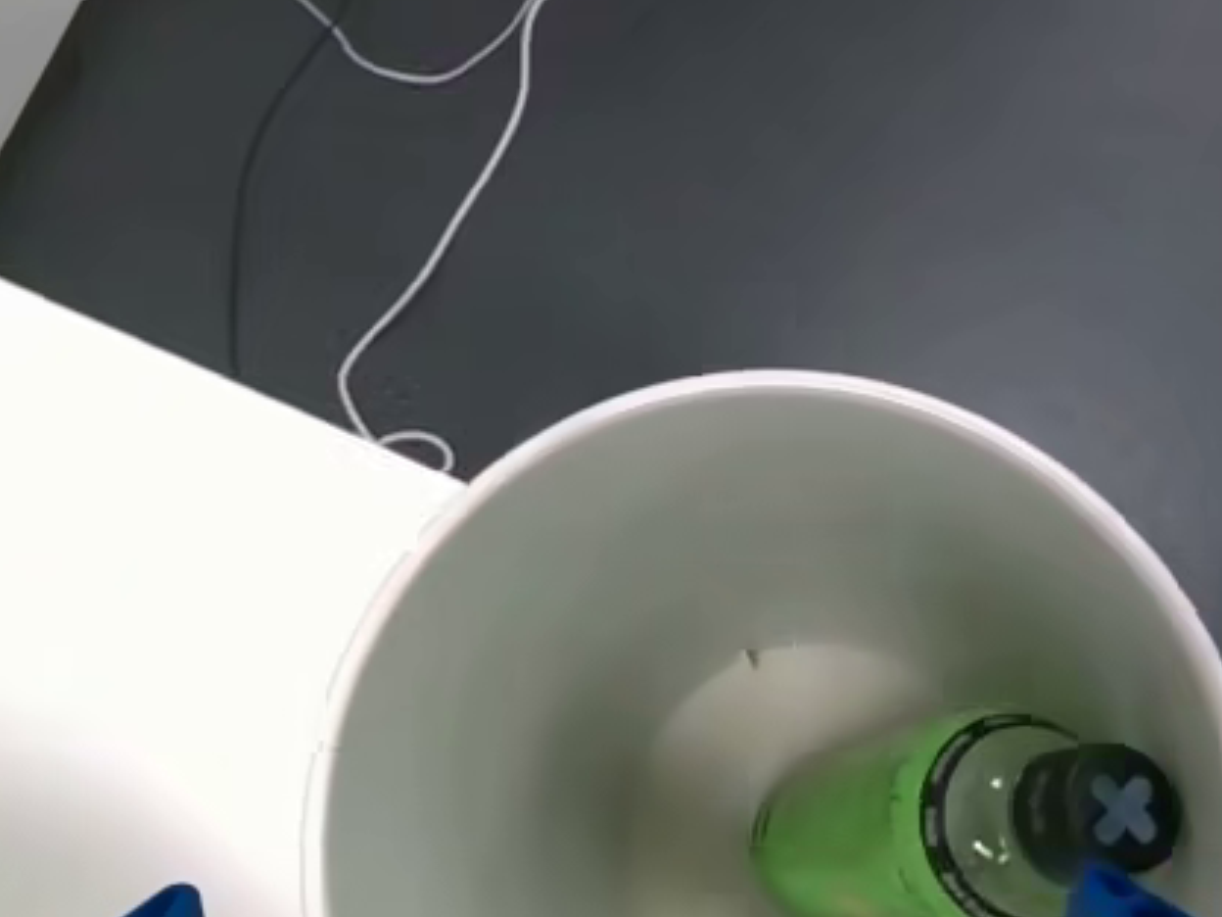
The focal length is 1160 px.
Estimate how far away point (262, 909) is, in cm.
50.6
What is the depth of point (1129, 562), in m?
0.245
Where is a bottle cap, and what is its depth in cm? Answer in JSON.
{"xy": [1067, 815], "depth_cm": 25.2}
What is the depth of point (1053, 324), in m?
1.238
